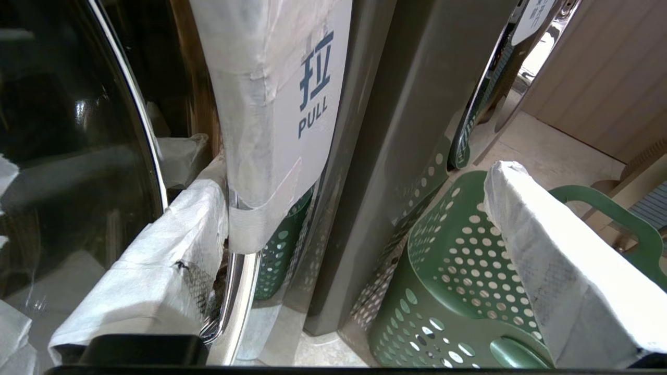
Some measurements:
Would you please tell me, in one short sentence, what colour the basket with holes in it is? The basket is green.
Depth of pixel (431, 245) from the viewer? Round it. Roughly 62 cm.
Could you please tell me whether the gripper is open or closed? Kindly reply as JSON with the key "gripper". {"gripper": "open"}
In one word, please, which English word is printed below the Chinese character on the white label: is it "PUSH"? Pull
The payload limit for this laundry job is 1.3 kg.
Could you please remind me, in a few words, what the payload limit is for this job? 1.3 kg
